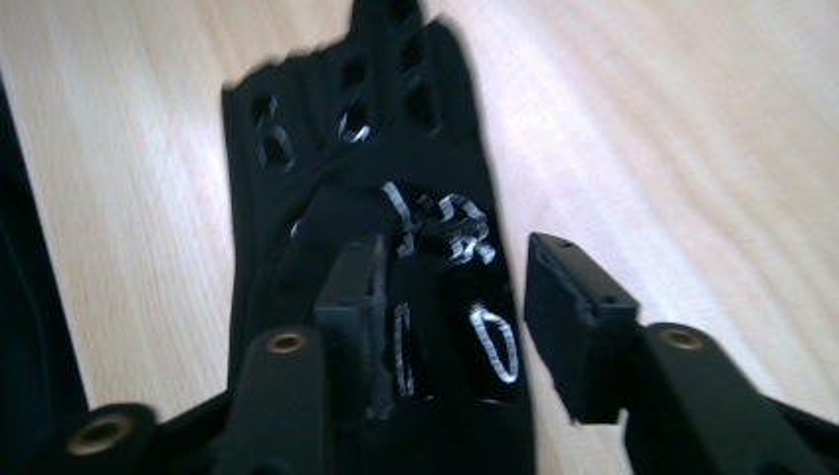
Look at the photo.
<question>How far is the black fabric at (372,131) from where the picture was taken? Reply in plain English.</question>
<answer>Its depth is about 15.4 cm.</answer>
